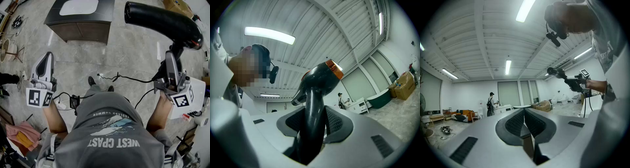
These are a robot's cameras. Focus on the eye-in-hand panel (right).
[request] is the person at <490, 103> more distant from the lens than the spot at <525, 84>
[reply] no
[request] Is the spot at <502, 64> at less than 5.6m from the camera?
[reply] yes
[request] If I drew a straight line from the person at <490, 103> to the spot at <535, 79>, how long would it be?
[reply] 4.16m
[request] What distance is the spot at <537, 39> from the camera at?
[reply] 1.27m
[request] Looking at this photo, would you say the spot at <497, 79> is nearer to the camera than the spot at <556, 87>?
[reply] yes
